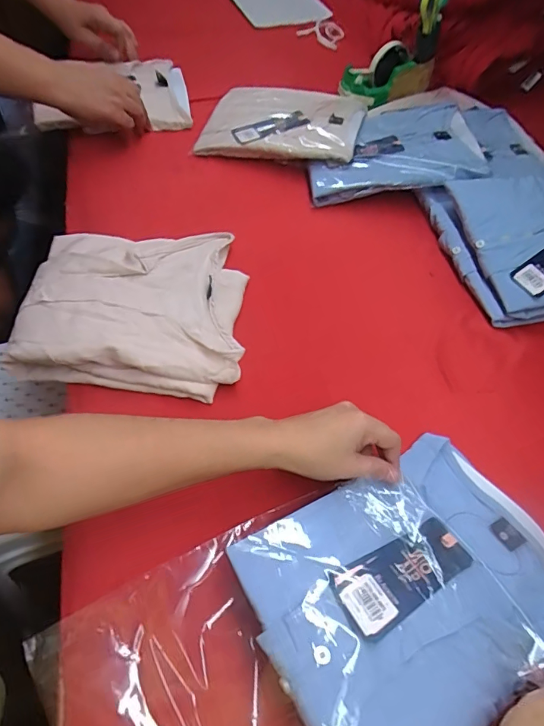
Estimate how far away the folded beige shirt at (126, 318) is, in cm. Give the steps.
Opposite edges: (6, 350), (244, 350)
Actual size ≈ 27.8 cm
Apparent size = 244 - 6 = 238 px
Focal length ≈ 450 px
Distance from the camera = focal length · actual size / apparent size = 450 · 27.8 / 238 = 52.6 cm
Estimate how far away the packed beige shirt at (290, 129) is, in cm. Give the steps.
Opposite edges: (208, 119), (360, 128)
Actual size ≈ 25.1 cm
Apparent size = √((360 - 208)² + (128 - 119)²) = 152 px
Distance from the camera = focal length · actual size / apparent size = 450 · 25.1 / 152 = 74.3 cm
